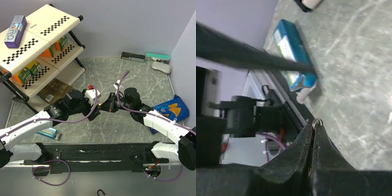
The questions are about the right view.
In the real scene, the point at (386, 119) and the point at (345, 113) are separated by 3.3 inches, point to point.
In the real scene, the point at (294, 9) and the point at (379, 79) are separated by 13.2 inches, point to point.
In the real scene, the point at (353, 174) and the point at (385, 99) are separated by 11.9 inches, point to point.
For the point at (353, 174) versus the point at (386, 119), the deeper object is the point at (386, 119).
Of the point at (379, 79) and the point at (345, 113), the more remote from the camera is the point at (345, 113).
